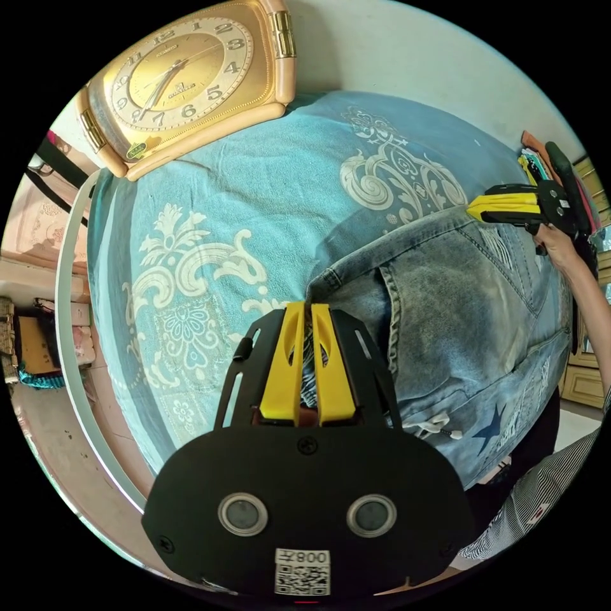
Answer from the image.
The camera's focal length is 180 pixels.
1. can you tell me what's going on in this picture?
two black and yellow grippers, one of them held by a person, are at a piece of denim clothing on a blue patterned cloth, with a gold clock nearby.
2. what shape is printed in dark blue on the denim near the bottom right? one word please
star
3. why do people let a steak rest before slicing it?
resting helps the meat hold onto its juices so less runs out when you cut it.
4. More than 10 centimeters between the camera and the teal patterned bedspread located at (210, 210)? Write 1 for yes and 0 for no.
1
